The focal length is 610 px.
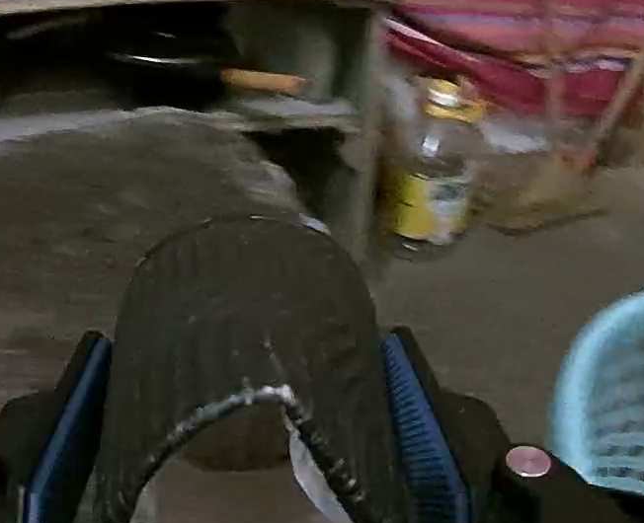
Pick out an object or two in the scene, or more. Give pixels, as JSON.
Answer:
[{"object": "crushed black ribbed paper cup", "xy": [245, 336]}]

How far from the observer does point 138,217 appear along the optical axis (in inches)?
13.35

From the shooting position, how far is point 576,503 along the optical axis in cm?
7.1

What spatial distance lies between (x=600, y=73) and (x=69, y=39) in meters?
1.220

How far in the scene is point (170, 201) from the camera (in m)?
0.352

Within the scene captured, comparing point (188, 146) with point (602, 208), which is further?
point (602, 208)

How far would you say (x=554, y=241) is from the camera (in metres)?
1.244

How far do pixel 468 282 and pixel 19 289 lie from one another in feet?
3.075

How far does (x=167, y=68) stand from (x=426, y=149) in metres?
0.521

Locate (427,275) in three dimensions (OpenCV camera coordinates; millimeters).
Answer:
(196, 28, 1128)

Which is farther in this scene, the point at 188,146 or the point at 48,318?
the point at 188,146

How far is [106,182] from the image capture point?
1.201 ft

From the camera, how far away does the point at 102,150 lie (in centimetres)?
39.4

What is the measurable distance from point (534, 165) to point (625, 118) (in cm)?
36.8

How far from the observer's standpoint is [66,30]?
792mm

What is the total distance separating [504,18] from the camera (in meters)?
1.205

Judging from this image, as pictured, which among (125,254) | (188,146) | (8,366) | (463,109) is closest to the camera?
(8,366)

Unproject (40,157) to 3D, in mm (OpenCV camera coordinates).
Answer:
(-193, -70, 383)
